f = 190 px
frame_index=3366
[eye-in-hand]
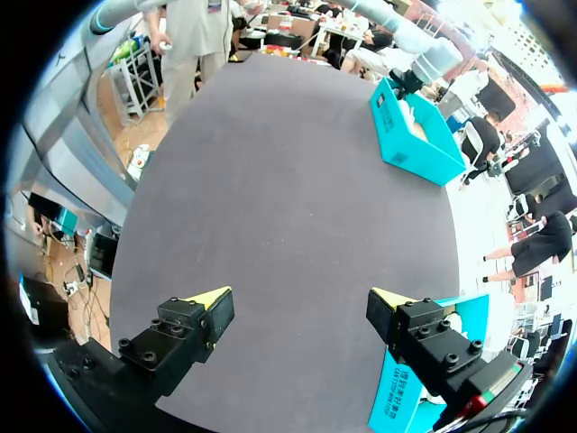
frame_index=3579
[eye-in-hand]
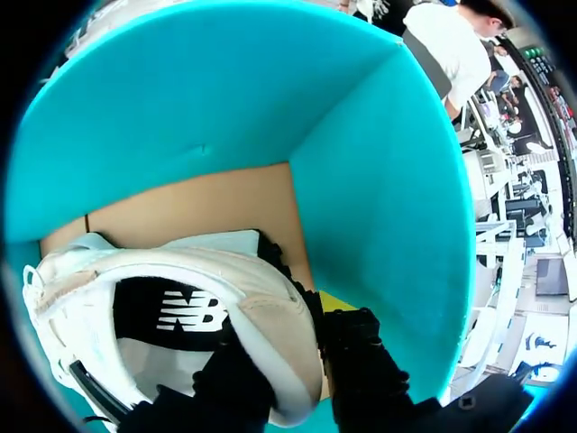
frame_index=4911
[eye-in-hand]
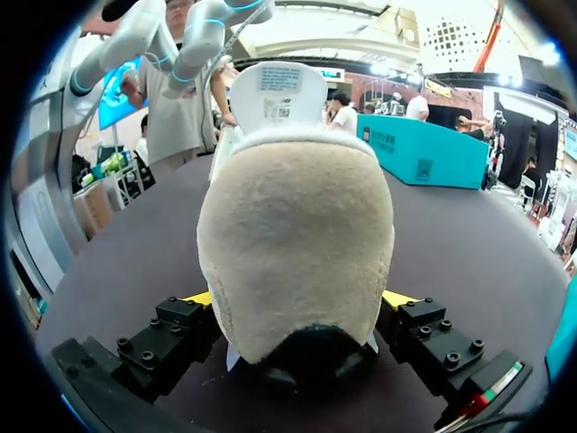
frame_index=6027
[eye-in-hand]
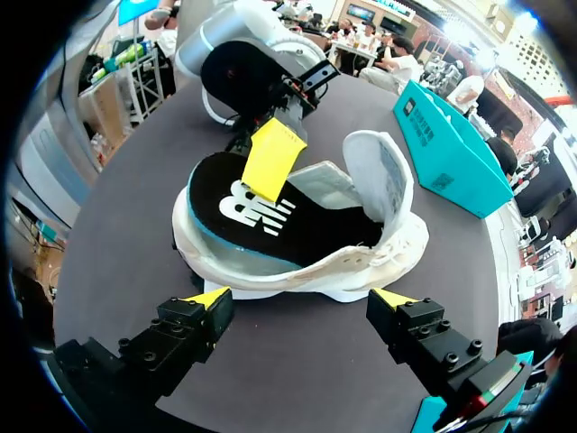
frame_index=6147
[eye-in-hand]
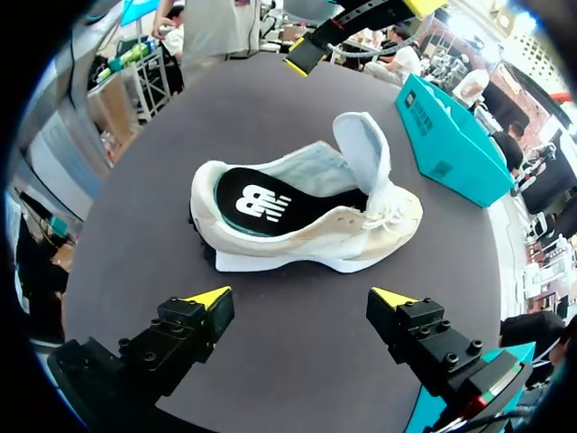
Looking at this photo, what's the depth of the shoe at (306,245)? around 15.3 centimetres
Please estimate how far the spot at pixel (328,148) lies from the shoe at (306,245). around 8.7 centimetres
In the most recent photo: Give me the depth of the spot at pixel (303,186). around 19.8 centimetres
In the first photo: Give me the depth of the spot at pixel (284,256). around 36.5 centimetres
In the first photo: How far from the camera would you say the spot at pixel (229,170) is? around 39.9 centimetres
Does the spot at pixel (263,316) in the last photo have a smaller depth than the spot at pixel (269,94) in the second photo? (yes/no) no
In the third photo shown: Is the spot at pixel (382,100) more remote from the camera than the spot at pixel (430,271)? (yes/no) yes
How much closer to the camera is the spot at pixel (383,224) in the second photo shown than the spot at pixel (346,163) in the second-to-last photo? 5.6 centimetres
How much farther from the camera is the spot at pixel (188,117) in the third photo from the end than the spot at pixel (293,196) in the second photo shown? 55.5 centimetres
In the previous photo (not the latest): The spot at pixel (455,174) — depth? around 28.5 centimetres
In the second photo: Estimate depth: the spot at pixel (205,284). around 6.0 centimetres
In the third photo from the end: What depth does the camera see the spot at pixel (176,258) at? around 17.6 centimetres
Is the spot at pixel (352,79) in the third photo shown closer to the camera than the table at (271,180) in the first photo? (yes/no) no
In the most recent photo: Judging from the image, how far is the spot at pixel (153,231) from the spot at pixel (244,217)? around 17.2 centimetres
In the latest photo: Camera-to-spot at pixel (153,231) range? around 20.7 centimetres
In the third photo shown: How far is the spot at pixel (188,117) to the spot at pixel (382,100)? around 583.9 centimetres
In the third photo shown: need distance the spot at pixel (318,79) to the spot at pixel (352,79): around 651.3 centimetres
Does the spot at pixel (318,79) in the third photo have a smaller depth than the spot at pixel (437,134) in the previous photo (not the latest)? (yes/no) yes
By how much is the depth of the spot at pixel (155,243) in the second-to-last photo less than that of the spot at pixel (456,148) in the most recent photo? 7.5 centimetres
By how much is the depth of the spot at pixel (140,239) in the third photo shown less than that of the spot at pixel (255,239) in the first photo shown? 16.0 centimetres
